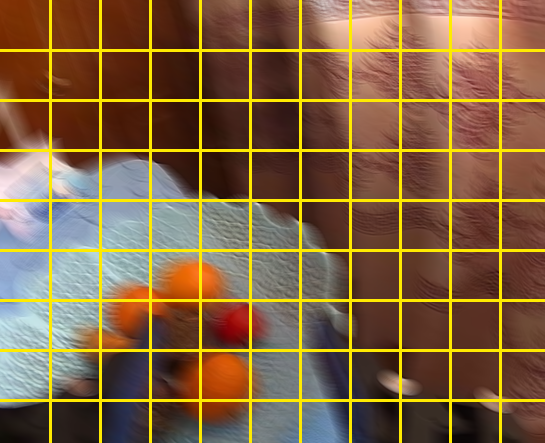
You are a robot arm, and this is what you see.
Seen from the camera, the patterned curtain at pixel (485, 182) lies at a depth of 355 millimeters.
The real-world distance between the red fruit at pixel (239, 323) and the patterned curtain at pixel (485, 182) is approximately 346 millimeters.
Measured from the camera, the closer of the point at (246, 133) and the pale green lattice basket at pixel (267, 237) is the pale green lattice basket at pixel (267, 237).
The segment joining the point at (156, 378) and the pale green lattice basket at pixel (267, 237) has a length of 116 millimeters.
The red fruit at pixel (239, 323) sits 190 millimeters from the camera.
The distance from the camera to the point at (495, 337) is 409 millimeters.
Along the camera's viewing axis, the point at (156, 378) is 152 millimeters out.
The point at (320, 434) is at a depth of 146 millimeters.
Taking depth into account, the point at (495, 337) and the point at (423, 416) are 479 millimeters apart.
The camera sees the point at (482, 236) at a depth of 404 millimeters.
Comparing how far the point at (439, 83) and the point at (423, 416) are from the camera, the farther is the point at (439, 83).
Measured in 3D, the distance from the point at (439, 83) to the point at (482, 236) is 224 millimeters.
